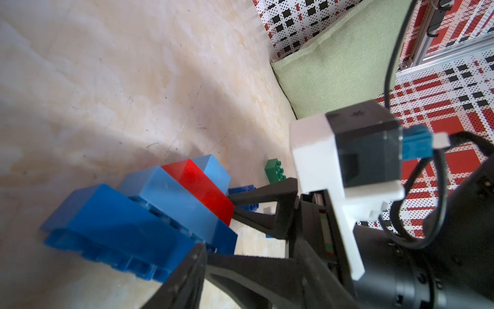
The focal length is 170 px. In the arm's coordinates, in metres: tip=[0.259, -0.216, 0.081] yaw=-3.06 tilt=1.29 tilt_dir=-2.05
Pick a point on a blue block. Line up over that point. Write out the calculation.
Blue block: pixel (98, 224)
Where the gripper would land: (162, 251)
Error right in the picture ≈ -0.056 m
Error up in the picture ≈ 0.010 m
Picture right, in the arm's axes = (cos(yaw), sin(yaw)) = (cos(-3.06), sin(-3.06)) = (-0.997, -0.082)
Picture up, in the arm's axes = (-sin(yaw), cos(yaw)) = (0.082, -0.997)
Move = error right × picture right + error up × picture up = -0.056 × (-0.997, -0.082) + 0.010 × (0.082, -0.997) = (0.057, -0.005) m
Goal = tip + move = (0.259, -0.216) + (0.057, -0.005) = (0.316, -0.221) m
Length of the move = √(0.057² + (-0.005)²) = 0.057 m
Lined up to begin with (within 0.02 m)? 0.057 ≥ 0.02, so no
